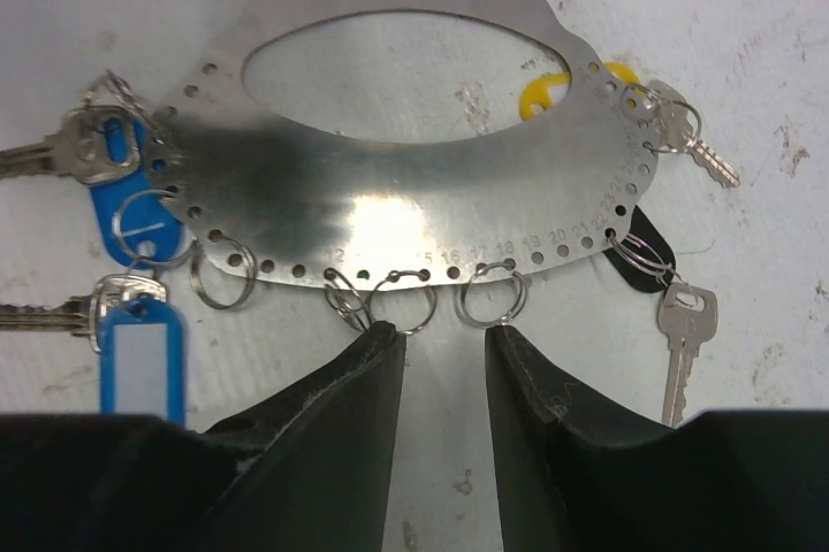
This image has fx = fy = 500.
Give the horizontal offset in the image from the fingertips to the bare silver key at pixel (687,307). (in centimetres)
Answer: Something like 9.1 centimetres right.
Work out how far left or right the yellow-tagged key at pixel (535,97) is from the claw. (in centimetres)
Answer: From here, 3.4 centimetres right.
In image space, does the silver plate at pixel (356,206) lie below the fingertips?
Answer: No.
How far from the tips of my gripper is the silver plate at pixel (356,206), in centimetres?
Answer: Distance is 5.2 centimetres.
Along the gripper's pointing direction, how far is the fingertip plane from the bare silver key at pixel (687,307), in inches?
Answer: 1.1 inches forward.
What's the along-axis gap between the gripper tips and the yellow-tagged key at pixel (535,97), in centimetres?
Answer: 8.6 centimetres from the fingertips.
